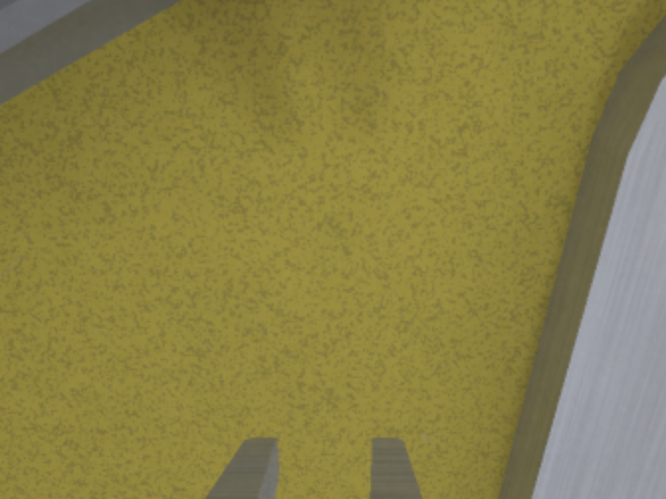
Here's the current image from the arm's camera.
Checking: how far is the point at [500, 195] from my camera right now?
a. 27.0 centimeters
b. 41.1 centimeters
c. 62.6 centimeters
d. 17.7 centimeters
d. 17.7 centimeters

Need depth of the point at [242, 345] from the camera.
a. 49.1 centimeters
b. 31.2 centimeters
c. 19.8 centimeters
c. 19.8 centimeters

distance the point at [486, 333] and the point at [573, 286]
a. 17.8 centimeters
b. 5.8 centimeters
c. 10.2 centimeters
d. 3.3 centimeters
d. 3.3 centimeters

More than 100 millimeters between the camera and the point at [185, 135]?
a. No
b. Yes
b. Yes

